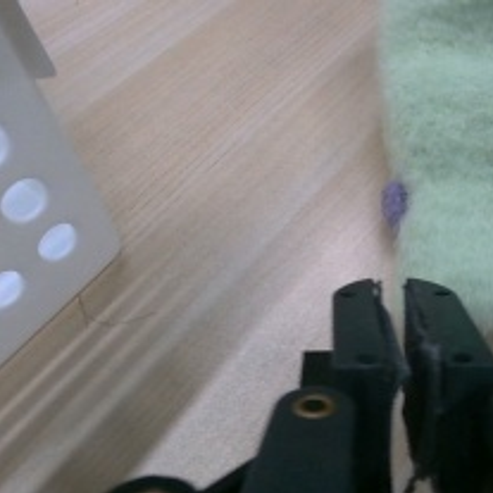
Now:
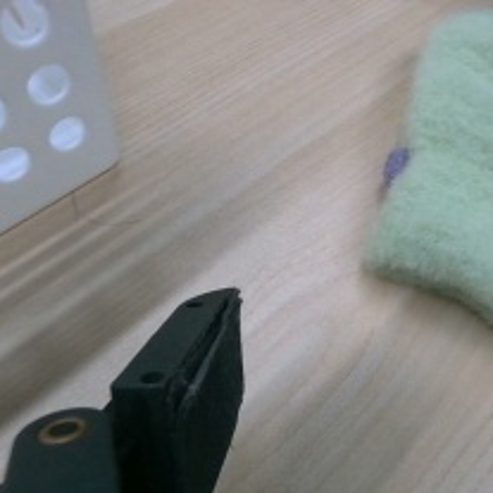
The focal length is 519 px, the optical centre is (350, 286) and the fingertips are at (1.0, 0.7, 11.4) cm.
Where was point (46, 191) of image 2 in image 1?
[49, 303]
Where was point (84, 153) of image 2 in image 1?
[81, 255]
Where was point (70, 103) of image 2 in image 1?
[52, 212]
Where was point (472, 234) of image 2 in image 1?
out of view
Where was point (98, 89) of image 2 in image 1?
[82, 186]
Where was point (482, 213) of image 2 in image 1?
out of view
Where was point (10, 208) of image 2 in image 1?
[14, 330]
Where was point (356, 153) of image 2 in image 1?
[373, 189]
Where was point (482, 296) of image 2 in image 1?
out of view
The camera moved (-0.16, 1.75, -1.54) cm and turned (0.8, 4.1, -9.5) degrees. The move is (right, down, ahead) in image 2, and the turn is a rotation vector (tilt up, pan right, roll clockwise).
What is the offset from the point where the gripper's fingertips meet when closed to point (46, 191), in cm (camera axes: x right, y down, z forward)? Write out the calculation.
Match in image 1: (49, 303)
Lens distortion: small
With the camera's turn undone = (49, 303) rotated by (-0.8, -4.1, 9.5) degrees = (-2, 256)
Shift in y = 256 − 191 = 65 px
Pixels from centre = 256 − 286 = -30 px
Depth = (focal length × move down − pixels from centre × move ahead) ÷ shift = (519 × 1.75 − (-30) × (-1.54)) ÷ 65 = (908.25 − 46.2) ÷ 65 = 862.05 ÷ 65 = 13.3 cm
Right of the camera = (x − centre x) × depth ÷ focal length = (46 − 350) × 13.3 ÷ 519 = -7.8 cm
Down from the camera = (y − centre y) × depth ÷ focal length = (191 − 286) × 13.3 ÷ 519 = -2.4 cm
Offset = (right, down, depth) − fingertips = (-7.8, -2.4, 13.3) − (1.0, 0.7, 11.4) = (-8.8, -3.1, 1.9) cm
Would the fingertips close on that exact spot? no
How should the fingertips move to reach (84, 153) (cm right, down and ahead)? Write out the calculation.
Match in image 1: (81, 255)
Lens distortion: small
With the camera's turn undone = (81, 255) rotated by (-0.8, -4.1, 9.5) degrees = (41, 212)
Shift in y = 212 − 153 = 59 px
Pixels from centre = 212 − 286 = -74 px
Depth = (focal length × move down − pixels from centre × move ahead) ÷ shift = (519 × 1.75 − (-74) × (-1.54)) ÷ 59 = (908.25 − 113.96) ÷ 59 = 794.29 ÷ 59 = 13.5 cm
Right of the camera = (x − centre x) × depth ÷ focal length = (84 − 350) × 13.5 ÷ 519 = -6.9 cm
Down from the camera = (y − centre y) × depth ÷ focal length = (153 − 286) × 13.5 ÷ 519 = -3.5 cm
Offset = (right, down, depth) − fingertips = (-6.9, -3.5, 13.5) − (1.0, 0.7, 11.4) = (-7.9, -4.2, 2.1) cm
Would the fingertips close on that exact spot? no
